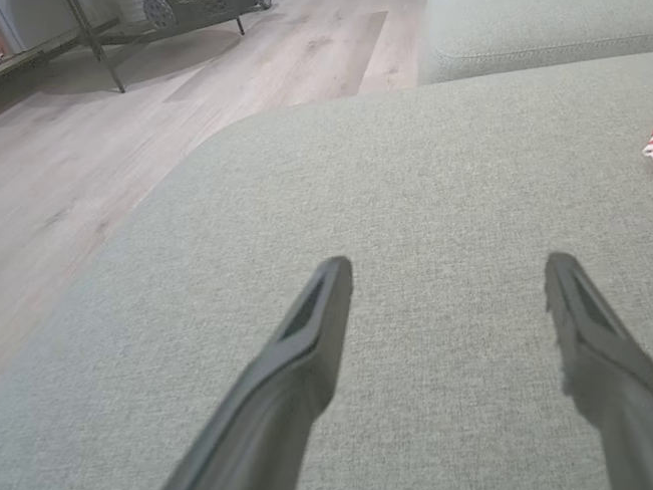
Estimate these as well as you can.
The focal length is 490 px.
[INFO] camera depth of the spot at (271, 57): 199 centimetres.
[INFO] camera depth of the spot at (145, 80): 212 centimetres.
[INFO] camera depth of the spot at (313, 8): 257 centimetres.
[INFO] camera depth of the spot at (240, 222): 36 centimetres.
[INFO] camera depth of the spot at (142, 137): 164 centimetres.
